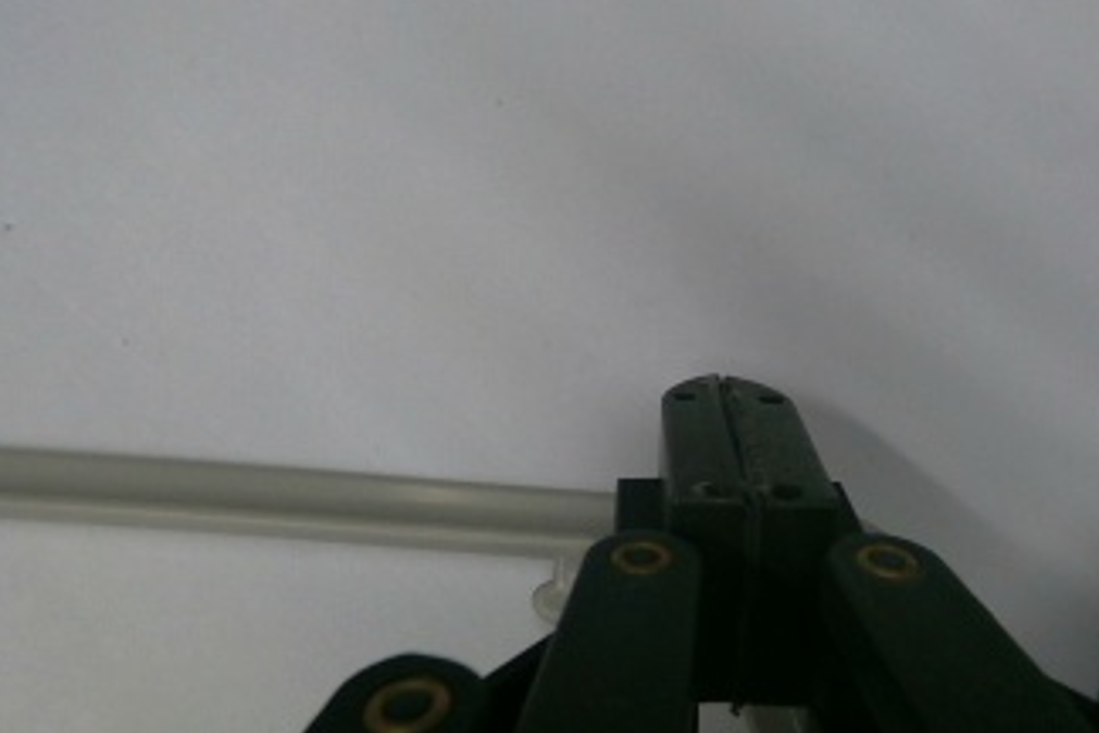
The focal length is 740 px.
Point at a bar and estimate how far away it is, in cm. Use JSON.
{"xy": [273, 493], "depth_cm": 11.6}
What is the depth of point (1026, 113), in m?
0.132
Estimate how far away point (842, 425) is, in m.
0.119
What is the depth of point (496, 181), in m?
0.128
